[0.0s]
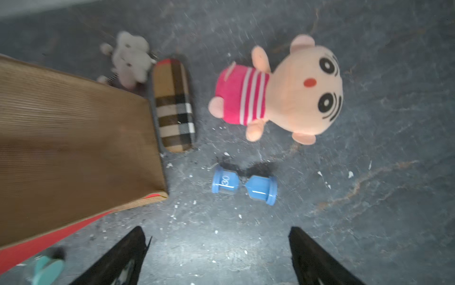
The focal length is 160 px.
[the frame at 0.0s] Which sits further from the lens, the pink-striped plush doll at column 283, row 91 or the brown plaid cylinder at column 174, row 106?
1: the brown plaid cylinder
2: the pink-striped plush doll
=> 1
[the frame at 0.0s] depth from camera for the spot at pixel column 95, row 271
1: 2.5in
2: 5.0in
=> 1
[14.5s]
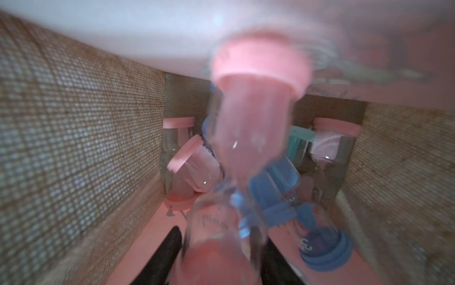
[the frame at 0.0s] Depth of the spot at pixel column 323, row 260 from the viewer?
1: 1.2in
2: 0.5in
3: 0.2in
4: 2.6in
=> 4
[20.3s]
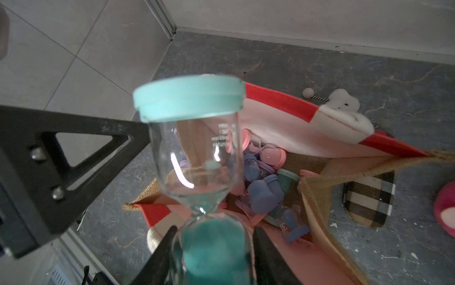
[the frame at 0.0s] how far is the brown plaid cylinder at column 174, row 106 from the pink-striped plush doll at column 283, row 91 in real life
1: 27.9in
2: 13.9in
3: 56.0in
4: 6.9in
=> 4
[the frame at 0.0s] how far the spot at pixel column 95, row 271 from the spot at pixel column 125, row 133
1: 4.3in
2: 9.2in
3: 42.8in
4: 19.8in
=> 2
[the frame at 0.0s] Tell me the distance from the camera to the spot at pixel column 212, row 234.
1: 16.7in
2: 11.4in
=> 2
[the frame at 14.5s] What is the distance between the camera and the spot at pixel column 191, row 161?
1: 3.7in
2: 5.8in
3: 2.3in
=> 2
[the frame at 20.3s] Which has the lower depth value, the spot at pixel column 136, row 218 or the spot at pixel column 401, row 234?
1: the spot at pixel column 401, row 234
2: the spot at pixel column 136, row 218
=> 1
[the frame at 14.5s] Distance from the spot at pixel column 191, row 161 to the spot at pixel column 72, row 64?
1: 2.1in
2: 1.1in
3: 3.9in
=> 3
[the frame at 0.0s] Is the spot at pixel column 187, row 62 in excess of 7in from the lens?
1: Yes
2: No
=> 1
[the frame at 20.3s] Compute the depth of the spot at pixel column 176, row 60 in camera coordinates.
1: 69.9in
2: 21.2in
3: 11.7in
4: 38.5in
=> 2
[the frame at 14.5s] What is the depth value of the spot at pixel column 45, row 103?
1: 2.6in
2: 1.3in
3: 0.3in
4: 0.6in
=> 1
